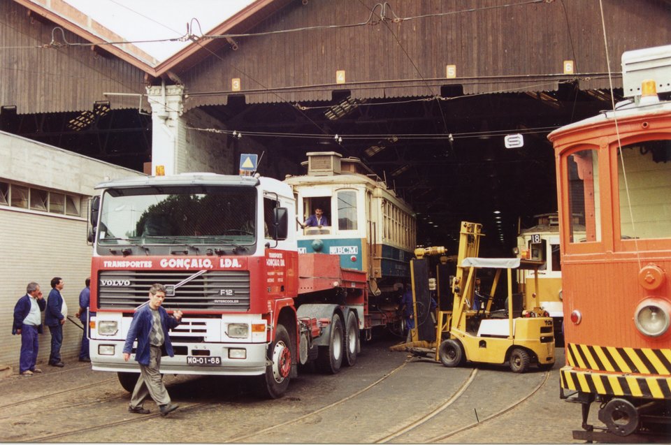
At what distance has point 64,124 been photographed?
947 inches

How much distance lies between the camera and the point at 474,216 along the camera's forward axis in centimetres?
4175

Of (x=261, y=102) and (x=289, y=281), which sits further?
(x=261, y=102)

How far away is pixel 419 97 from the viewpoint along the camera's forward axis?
21.3 meters

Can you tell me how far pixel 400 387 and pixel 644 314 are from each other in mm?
5485

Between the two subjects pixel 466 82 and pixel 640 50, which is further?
pixel 466 82

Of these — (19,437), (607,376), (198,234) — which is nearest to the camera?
(607,376)

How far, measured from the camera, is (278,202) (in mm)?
10172

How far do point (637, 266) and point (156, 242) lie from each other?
6039 millimetres

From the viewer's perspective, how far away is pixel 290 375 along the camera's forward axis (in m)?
10.4

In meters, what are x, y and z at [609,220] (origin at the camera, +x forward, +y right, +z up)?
(6.62, 2.57, 0.02)

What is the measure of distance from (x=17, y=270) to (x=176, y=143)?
258 inches

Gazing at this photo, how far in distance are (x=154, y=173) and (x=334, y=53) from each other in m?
5.69

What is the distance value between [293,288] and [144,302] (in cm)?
245

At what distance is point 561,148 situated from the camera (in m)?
7.18

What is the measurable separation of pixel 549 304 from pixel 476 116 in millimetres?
6873

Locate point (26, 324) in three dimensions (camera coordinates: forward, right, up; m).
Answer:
(12.98, -5.69, -1.88)

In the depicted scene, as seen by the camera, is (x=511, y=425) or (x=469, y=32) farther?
(x=469, y=32)

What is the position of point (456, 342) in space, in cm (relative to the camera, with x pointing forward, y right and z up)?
(1350, 232, -230)

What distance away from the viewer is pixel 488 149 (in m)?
25.0

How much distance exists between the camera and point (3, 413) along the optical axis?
353 inches

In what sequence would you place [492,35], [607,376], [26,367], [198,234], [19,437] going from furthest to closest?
[492,35] > [26,367] > [198,234] > [19,437] > [607,376]

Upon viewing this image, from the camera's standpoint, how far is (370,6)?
61.8 feet
